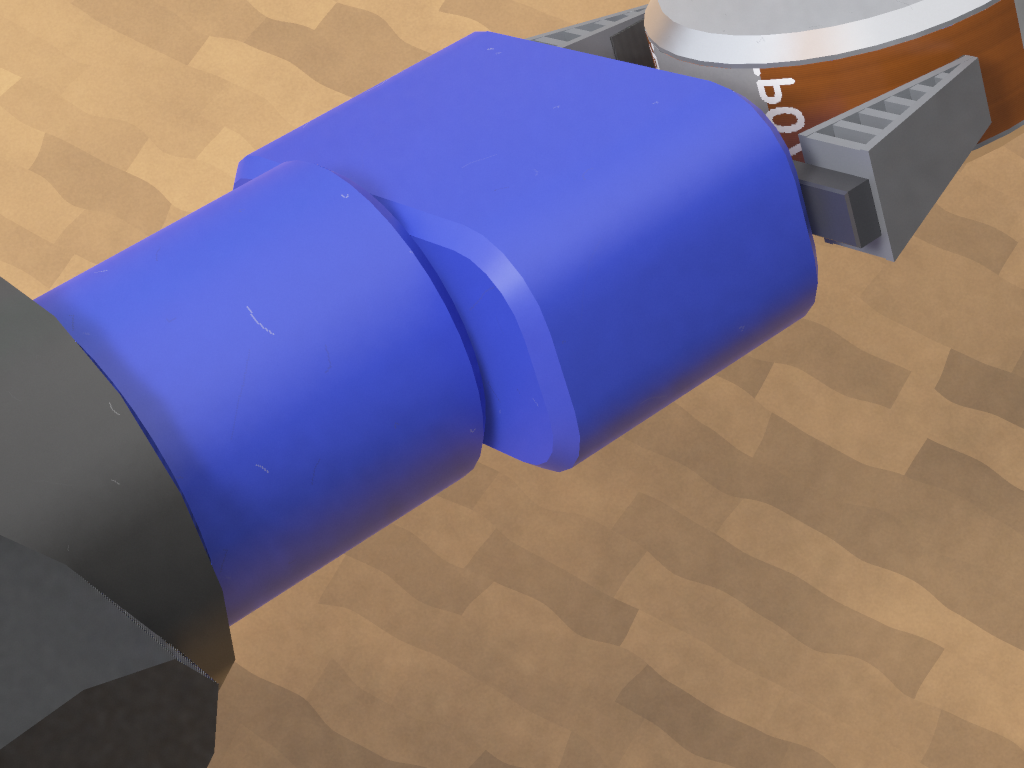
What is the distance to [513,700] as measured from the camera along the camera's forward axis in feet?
1.965

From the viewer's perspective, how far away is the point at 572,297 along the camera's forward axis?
0.414 m

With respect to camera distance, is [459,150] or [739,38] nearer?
[459,150]

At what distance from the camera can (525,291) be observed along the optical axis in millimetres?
411

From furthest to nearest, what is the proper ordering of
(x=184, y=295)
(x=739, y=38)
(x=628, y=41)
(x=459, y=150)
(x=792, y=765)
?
(x=792, y=765) > (x=628, y=41) > (x=739, y=38) > (x=459, y=150) > (x=184, y=295)

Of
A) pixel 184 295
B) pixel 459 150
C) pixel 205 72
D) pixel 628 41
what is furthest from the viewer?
pixel 205 72

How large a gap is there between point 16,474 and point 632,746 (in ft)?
0.807

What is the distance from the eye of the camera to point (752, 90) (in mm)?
476

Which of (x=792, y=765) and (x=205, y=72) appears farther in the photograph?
(x=205, y=72)

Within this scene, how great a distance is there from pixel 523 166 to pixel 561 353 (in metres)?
0.037

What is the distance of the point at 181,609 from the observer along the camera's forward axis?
1.300ft

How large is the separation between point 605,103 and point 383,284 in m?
0.057

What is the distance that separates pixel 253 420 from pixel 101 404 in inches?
1.10

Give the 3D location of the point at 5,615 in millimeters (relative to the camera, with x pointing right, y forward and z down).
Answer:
(-73, 361, 34)

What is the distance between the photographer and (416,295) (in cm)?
42.2

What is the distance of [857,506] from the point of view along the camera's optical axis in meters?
0.620

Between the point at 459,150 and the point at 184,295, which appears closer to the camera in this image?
the point at 184,295

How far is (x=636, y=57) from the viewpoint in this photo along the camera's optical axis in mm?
529

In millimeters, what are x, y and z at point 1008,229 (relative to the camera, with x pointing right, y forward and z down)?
(131, 655, -41)

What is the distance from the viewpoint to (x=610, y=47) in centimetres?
52.5

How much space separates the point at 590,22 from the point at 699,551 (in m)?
0.149

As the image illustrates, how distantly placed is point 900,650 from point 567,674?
8.1 centimetres

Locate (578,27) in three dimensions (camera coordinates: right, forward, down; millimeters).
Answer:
(14, 529, -76)
